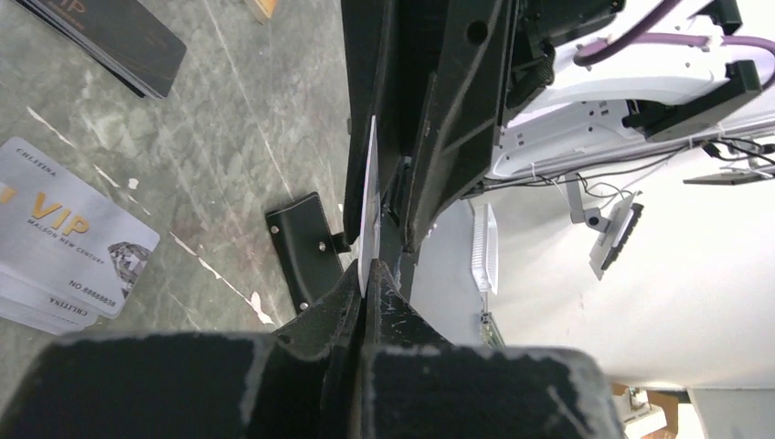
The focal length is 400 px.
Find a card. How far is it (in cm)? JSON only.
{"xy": [76, 246], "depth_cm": 20.1}
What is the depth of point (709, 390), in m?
2.19
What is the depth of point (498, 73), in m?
0.16
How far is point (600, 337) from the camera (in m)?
1.90
